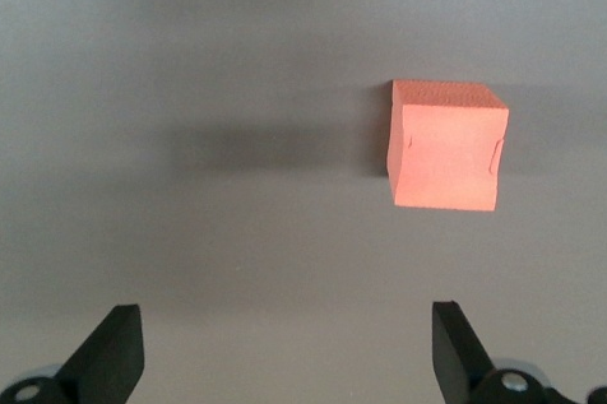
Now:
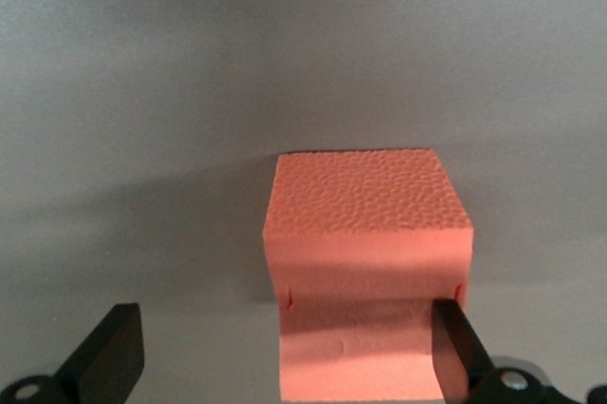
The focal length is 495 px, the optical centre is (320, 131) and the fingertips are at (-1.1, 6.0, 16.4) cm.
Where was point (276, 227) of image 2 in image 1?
[406, 103]
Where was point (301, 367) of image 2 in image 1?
[412, 184]
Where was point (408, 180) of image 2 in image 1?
[471, 93]
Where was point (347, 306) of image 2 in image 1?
[440, 148]
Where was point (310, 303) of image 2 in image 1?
[420, 145]
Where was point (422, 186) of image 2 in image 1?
[480, 95]
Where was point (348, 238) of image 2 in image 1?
[445, 110]
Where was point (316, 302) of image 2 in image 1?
[424, 145]
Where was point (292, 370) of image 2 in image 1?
[407, 186]
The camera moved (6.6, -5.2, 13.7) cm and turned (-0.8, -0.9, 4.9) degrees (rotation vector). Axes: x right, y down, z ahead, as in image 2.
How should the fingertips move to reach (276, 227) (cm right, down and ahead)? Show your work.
Same point in image 1: (406, 103)
Lens distortion: small
With the camera's turn undone = (406, 103) rotated by (0.8, 0.9, -4.9) degrees = (411, 88)
Disparity in y = 88 − 227 = -139 px
Pixels from centre = 88 − 131 = -43 px
Depth = (focal length × move down − pixels from centre × move ahead) ÷ disparity = (495 × (-5.2) − (-43) × 13.7) ÷ (-139) = (-2574 − (-589.1)) ÷ (-139) = -1984.9 ÷ (-139) = 14.3 cm
Right of the camera = (x − centre x) × depth ÷ focal length = (276 − 320) × 14.3 ÷ 495 = -1.3 cm
Down from the camera = (y − centre y) × depth ÷ focal length = (227 − 131) × 14.3 ÷ 495 = 2.8 cm
From the fingertips = (right, down, depth) − fingertips = (-1.3, 2.8, 14.3) − (-1.1, 6.0, 16.4) = (-0.2, -3.2, -2.1) cm
Between the fingers? no
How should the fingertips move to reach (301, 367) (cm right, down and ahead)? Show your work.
Same point in image 1: (412, 184)
Lens distortion: small
With the camera's turn undone = (412, 184) rotated by (0.8, 0.9, -4.9) degrees = (424, 169)
Disparity in y = 169 − 367 = -198 px
Pixels from centre = 169 − 131 = 38 px
Depth = (focal length × move down − pixels from centre × move ahead) ÷ disparity = (495 × (-5.2) − 38 × 13.7) ÷ (-198) = (-2574 − 520.6) ÷ (-198) = -3094.6 ÷ (-198) = 15.6 cm
Right of the camera = (x − centre x) × depth ÷ focal length = (301 − 320) × 15.6 ÷ 495 = -0.6 cm
Down from the camera = (y − centre y) × depth ÷ focal length = (367 − 131) × 15.6 ÷ 495 = 7.4 cm
From the fingertips = (right, down, depth) − fingertips = (-0.6, 7.4, 15.6) − (-1.1, 6.0, 16.4) = (0.5, 1.4, -0.8) cm
Between the fingers? maybe
